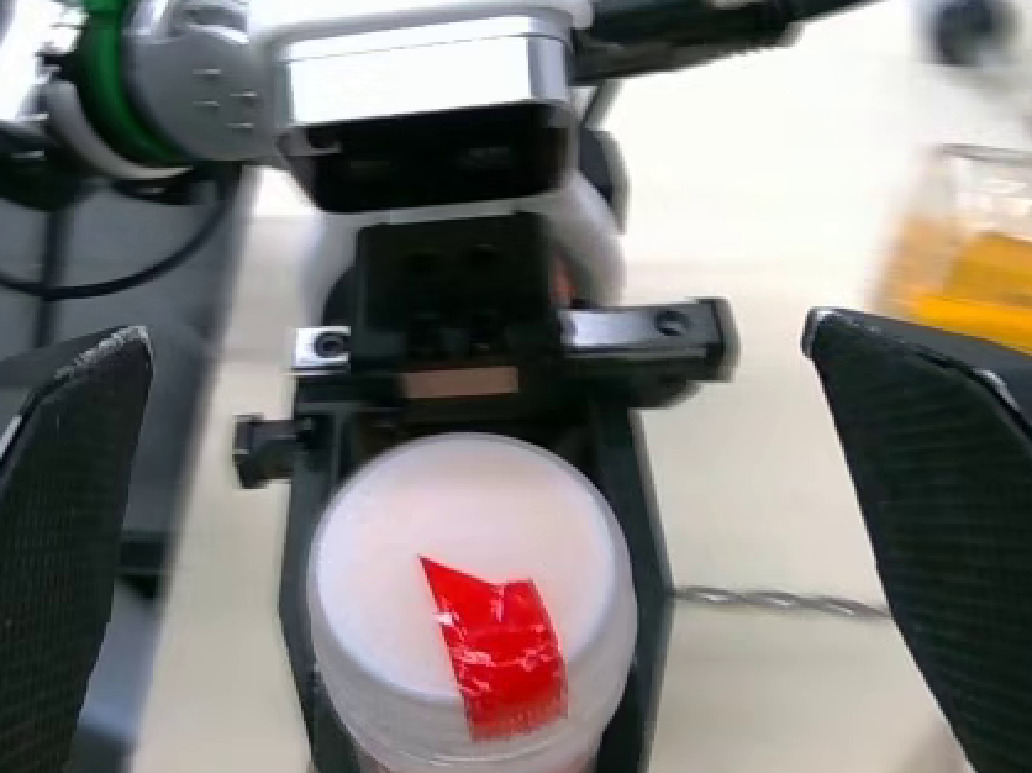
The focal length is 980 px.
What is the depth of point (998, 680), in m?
0.072
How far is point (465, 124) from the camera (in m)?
0.129
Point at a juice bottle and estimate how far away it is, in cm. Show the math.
Position in the image: (470, 571)
Opposite edges: (317, 656), (630, 656)
Size in pixels = 630 - 317 = 313 px
True size ~ 3.5 cm
Distance = focal length * true size / size in pixels = 980 * 3.5 / 313 = 11.0 cm
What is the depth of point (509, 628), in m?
0.104
